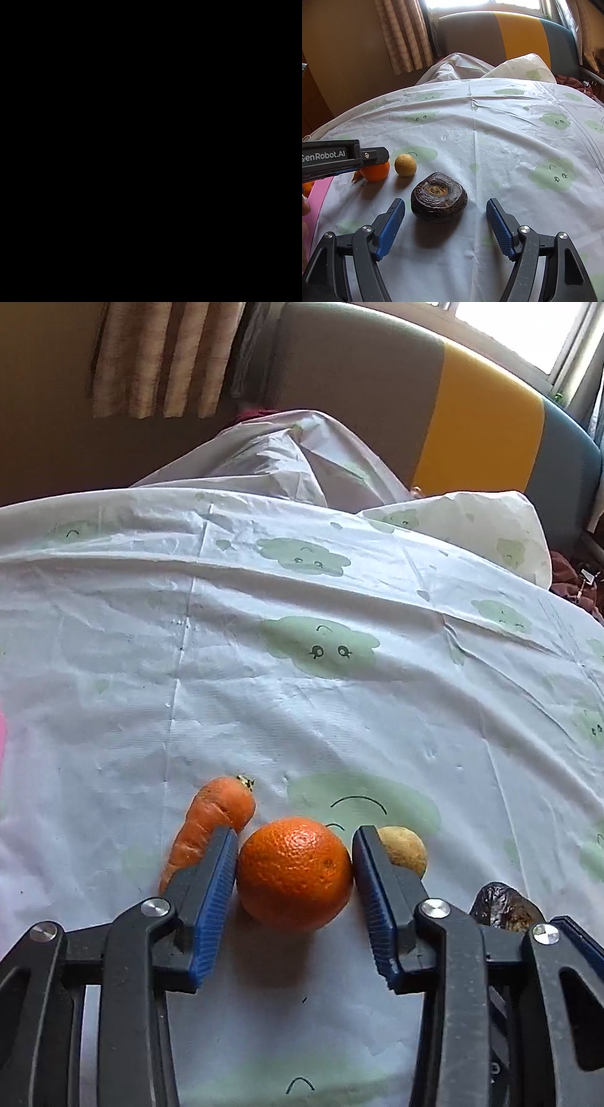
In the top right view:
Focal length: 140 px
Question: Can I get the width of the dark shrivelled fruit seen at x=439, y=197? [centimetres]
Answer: ~4.3cm

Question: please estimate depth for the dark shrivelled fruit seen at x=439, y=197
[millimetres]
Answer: ~108mm

